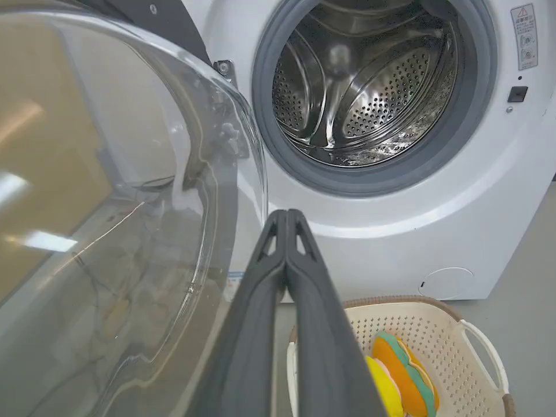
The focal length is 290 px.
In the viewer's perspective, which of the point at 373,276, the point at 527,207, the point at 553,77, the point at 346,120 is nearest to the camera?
the point at 553,77

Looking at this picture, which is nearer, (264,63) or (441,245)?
(264,63)

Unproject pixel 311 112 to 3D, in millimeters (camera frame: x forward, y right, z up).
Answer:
(778, 91, 269)

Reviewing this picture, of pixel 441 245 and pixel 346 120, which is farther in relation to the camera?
pixel 346 120

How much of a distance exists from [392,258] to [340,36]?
0.533 metres

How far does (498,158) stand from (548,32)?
17.9 centimetres

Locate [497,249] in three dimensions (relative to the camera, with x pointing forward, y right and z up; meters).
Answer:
(0.515, 0.421, -0.080)

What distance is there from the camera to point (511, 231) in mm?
485

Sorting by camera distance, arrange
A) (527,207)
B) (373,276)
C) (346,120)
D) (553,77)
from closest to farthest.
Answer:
(553,77)
(527,207)
(373,276)
(346,120)

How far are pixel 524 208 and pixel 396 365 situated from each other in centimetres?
34.7

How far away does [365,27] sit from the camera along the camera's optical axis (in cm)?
62.9

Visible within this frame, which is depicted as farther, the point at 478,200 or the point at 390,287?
the point at 390,287

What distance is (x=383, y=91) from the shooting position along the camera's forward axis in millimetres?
682

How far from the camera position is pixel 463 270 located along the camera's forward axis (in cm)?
55.5

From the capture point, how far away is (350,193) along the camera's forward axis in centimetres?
48.8

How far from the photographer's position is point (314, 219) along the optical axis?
1.716ft

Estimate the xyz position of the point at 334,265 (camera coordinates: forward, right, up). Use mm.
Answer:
(570, 113, -116)

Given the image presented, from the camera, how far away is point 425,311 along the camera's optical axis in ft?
1.637

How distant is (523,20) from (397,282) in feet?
1.576

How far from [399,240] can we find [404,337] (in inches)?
7.56

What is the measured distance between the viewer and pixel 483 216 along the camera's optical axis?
470 millimetres

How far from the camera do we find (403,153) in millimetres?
469

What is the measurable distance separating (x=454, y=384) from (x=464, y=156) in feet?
1.246
